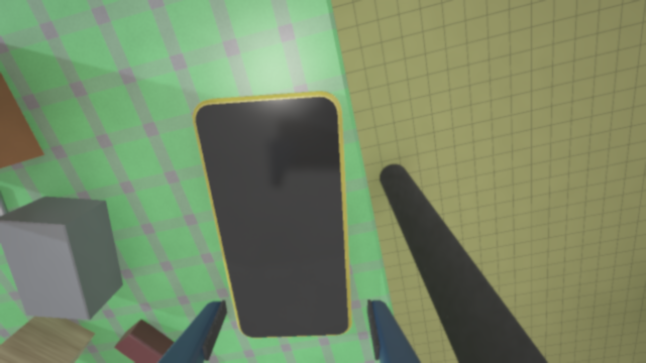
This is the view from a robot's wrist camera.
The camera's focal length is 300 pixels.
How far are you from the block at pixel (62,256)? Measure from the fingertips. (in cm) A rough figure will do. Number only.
12

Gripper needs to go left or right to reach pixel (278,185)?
left

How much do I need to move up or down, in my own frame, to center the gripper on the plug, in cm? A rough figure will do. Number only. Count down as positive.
8

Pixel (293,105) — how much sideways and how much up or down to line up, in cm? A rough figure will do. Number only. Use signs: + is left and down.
(0, -6)

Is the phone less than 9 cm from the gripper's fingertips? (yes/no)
Yes

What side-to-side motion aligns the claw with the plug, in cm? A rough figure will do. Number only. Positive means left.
10

